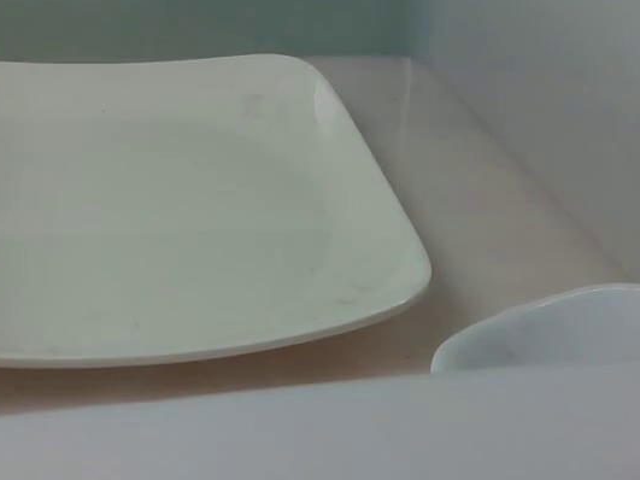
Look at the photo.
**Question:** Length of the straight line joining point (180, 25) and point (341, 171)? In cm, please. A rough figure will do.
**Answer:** 15 centimetres.

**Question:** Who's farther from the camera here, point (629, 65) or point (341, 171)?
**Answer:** Point (341, 171).

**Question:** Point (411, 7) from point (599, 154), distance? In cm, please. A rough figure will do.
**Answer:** 20 centimetres.

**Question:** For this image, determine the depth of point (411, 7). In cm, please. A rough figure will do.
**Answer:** 62 centimetres.

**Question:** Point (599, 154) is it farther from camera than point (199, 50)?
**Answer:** No.

